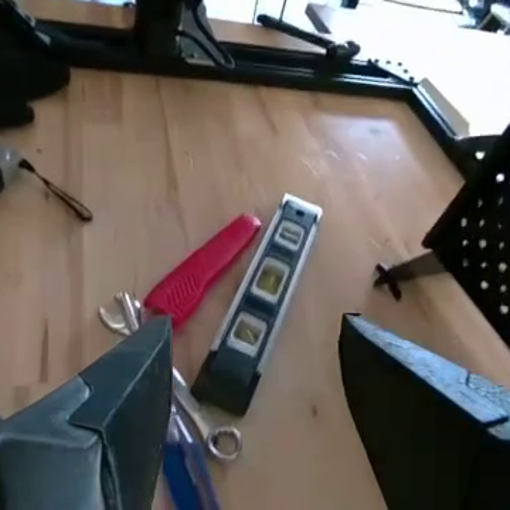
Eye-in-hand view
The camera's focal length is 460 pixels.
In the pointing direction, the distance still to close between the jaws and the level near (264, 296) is 230 millimetres.
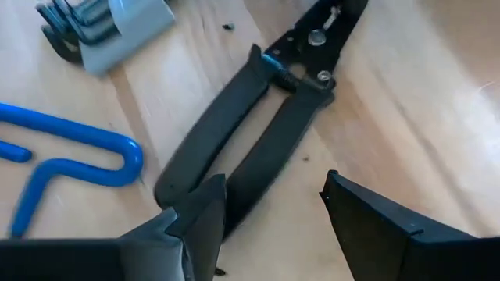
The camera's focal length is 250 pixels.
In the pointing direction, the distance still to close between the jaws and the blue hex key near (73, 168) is 21 millimetres.
